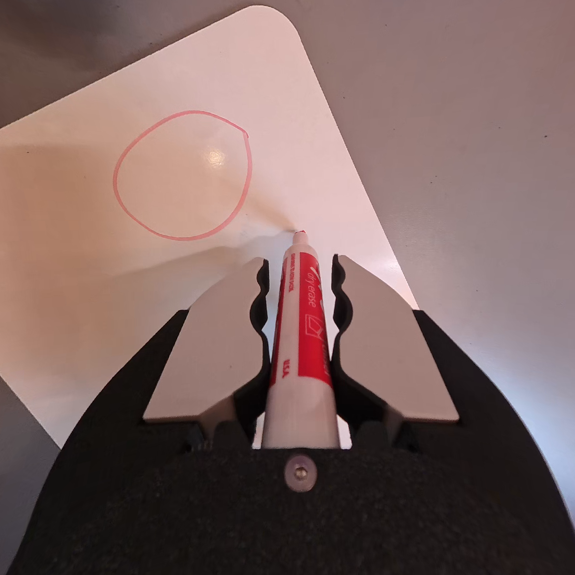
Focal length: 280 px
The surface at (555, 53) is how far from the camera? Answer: 152 mm or so.
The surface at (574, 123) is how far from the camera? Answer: 161 mm or so.
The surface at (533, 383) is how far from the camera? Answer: 194 mm or so.
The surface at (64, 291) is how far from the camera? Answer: 159 mm or so.
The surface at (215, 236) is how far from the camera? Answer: 159 mm or so.
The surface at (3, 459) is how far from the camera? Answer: 175 mm or so.
